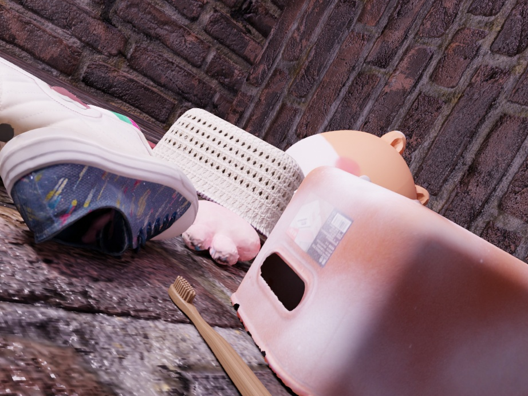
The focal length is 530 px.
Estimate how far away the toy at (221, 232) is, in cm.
63.1
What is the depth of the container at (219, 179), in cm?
78.9
